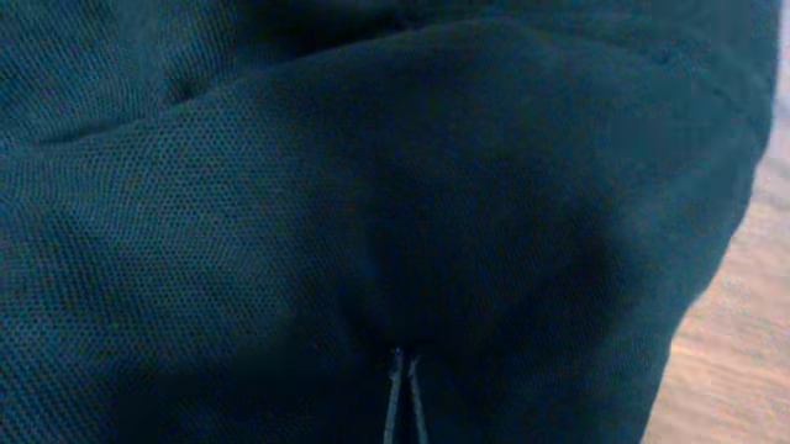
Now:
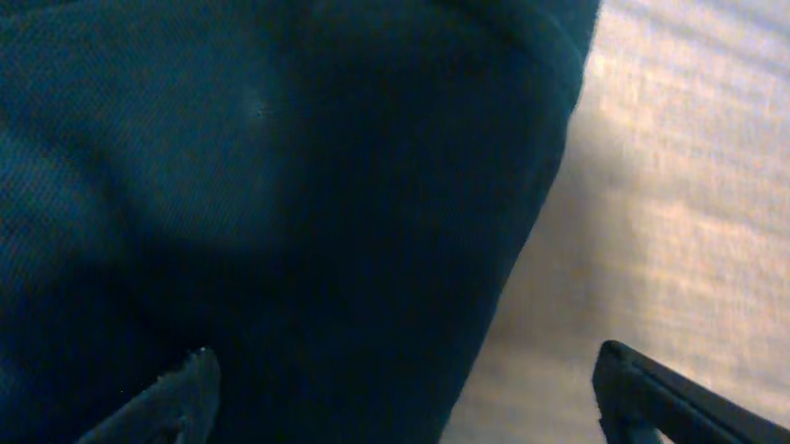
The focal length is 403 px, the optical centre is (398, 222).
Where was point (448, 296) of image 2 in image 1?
[321, 405]
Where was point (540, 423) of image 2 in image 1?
out of view
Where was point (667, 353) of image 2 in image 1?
out of view
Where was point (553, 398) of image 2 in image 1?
out of view
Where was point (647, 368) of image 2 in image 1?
on the gripper
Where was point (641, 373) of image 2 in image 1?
on the gripper
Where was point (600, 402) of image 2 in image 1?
on the gripper
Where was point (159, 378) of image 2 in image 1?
on the gripper
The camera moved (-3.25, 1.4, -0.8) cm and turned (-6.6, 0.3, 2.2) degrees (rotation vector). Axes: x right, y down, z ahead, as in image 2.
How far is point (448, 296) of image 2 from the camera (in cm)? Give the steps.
In image 1: (321, 405)
Lens distortion: small
Without the rotation = (321, 405) rotated by (6.6, -0.3, -2.2) degrees = (328, 354)
Parallax in x = 328 − 448 = -120 px
Pixels from centre = 328 − 398 = -70 px
Depth = (focal length × move right − pixels from centre × move ahead) ÷ parallax = (403 × (-3.25) − (-70) × (-0.8)) ÷ (-120) = (-1309.75 − 56) ÷ (-120) = -1365.75 ÷ (-120) = 11.4 cm
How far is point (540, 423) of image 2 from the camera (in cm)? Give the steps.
In image 1: out of view, so can't triangulate
Depth by eye ≈ 11.8 cm
